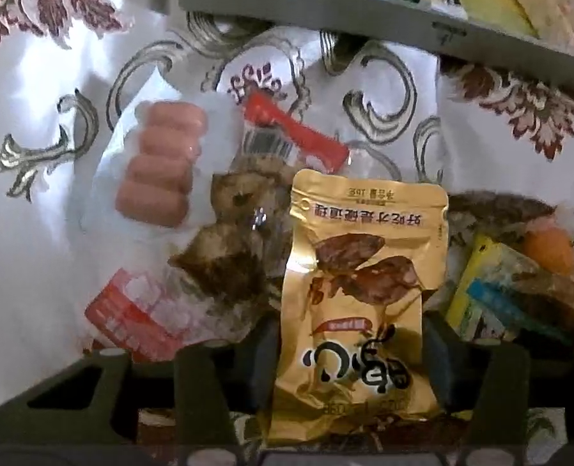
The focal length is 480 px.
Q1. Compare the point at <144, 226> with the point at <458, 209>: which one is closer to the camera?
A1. the point at <144, 226>

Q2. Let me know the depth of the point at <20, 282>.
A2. about 174 mm

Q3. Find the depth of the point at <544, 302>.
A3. about 145 mm

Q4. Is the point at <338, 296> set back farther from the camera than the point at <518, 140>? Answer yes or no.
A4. no

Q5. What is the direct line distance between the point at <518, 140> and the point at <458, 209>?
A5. about 76 mm

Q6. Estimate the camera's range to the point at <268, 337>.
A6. about 121 mm

